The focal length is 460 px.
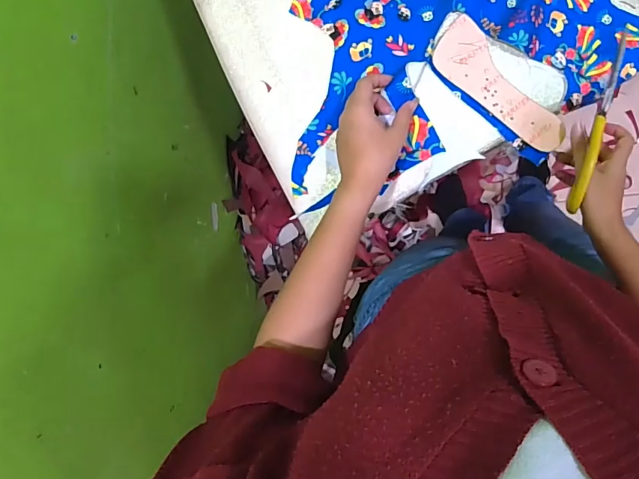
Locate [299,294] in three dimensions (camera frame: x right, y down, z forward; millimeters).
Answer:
(-18, 47, 399)

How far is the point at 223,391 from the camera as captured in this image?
1.149 ft

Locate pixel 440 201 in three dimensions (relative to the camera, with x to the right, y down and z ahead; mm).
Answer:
(315, -98, 1173)

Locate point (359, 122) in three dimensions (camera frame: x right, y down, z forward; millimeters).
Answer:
(36, -111, 428)

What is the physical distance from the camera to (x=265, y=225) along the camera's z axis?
3.949 feet

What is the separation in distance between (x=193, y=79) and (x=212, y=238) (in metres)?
0.366

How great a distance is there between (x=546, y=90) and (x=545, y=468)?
0.399 meters

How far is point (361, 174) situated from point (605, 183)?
0.777 feet

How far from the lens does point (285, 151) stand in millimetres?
507

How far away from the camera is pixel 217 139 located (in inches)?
43.98

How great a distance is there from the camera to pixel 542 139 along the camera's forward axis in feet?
1.417

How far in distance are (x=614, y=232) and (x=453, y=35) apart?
268 millimetres

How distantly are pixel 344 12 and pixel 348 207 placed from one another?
23.1cm

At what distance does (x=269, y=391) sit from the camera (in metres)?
0.333

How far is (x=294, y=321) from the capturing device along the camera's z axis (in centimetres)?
38.8

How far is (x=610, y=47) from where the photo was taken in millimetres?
396

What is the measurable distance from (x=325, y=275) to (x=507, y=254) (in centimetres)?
15.5

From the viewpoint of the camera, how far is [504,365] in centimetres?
22.8
